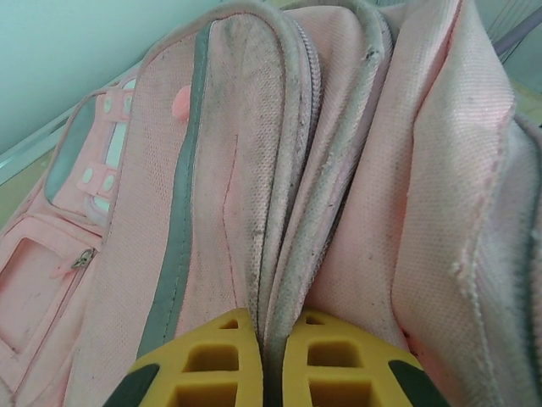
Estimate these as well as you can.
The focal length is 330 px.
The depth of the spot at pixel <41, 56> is 16 inches.
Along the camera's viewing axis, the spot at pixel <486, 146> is 3 inches out.
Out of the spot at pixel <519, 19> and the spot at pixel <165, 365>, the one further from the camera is the spot at pixel <519, 19>.
